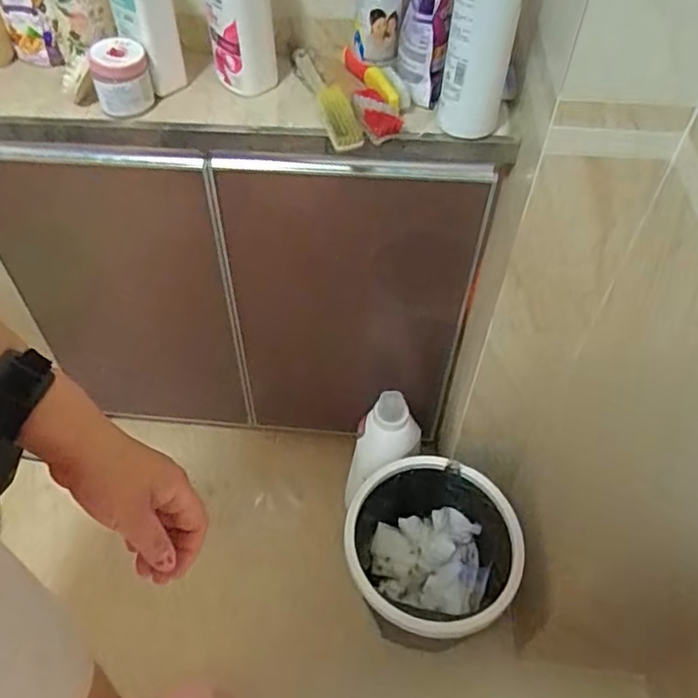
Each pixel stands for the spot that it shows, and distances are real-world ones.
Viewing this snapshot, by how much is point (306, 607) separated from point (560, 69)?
3.532 feet

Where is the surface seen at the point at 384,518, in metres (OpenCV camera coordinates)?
(0.061, 0.295, 1.112)

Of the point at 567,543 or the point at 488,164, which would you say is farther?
the point at 567,543

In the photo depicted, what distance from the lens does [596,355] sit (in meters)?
0.883

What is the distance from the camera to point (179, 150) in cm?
79.5

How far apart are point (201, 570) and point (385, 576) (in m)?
0.401

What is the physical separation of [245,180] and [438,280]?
0.406 meters

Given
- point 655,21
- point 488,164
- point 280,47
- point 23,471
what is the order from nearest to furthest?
point 655,21, point 488,164, point 280,47, point 23,471

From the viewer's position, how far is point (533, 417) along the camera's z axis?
3.339 ft

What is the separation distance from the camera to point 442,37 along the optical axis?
2.445ft

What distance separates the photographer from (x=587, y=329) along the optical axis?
860mm

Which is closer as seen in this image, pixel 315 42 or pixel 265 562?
pixel 315 42

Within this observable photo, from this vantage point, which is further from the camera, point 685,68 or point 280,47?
point 280,47

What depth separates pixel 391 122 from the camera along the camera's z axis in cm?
72.9

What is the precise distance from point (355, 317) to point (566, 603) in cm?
62.2

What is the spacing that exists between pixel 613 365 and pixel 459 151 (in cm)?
36.7

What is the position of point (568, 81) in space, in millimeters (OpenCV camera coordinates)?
(251, -307, 700)

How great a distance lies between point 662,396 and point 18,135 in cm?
91.5

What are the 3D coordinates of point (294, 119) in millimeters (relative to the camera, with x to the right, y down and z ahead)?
(-70, -292, 764)

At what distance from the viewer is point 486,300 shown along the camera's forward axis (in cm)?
103.2

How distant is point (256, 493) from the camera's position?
1.371 meters

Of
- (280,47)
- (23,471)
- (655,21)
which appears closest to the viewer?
(655,21)

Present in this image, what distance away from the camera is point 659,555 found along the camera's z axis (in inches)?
37.00
